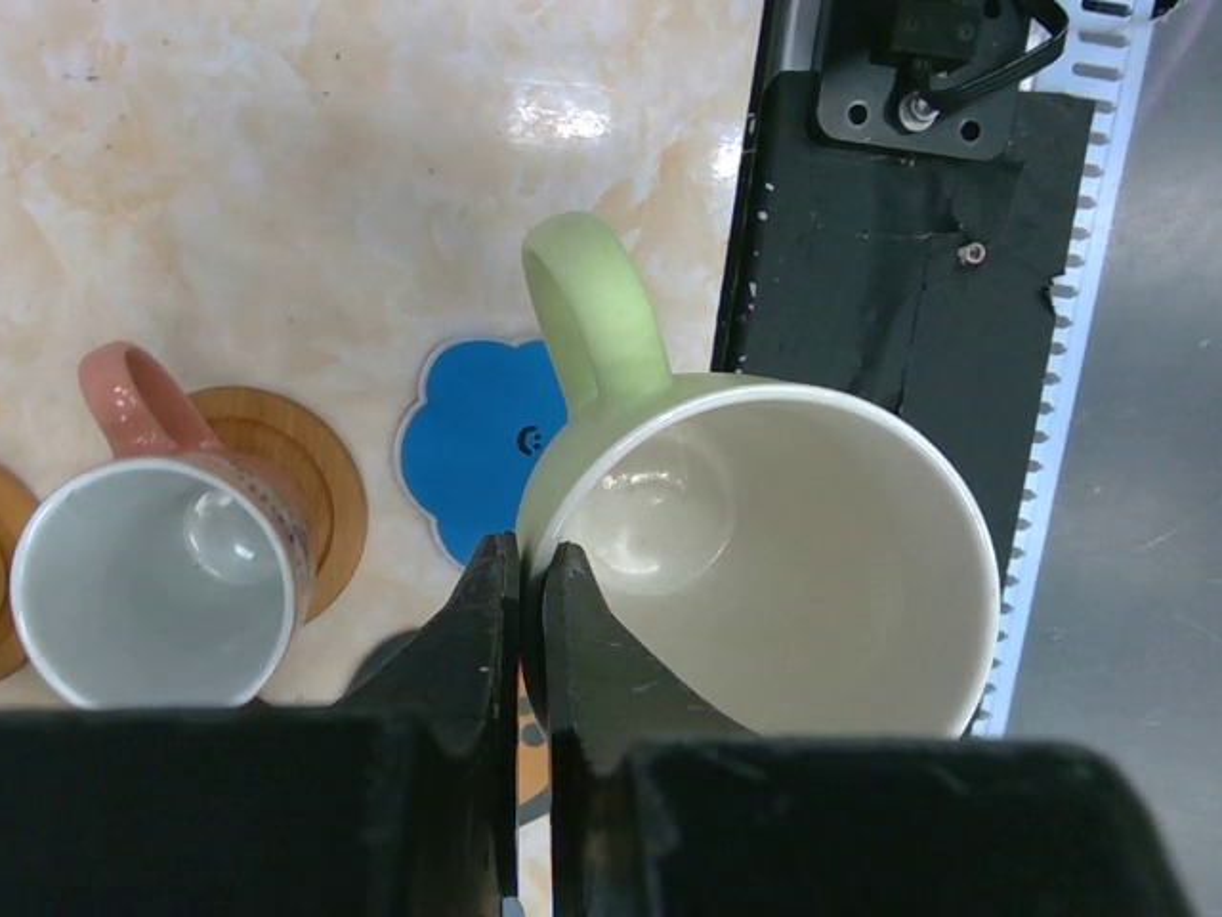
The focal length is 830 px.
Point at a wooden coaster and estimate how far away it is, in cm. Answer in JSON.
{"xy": [268, 428], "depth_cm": 28.3}
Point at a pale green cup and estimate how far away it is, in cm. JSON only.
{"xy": [770, 514], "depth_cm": 18.1}
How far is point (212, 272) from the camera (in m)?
0.282
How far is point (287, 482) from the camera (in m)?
0.268
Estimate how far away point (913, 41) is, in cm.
27.1
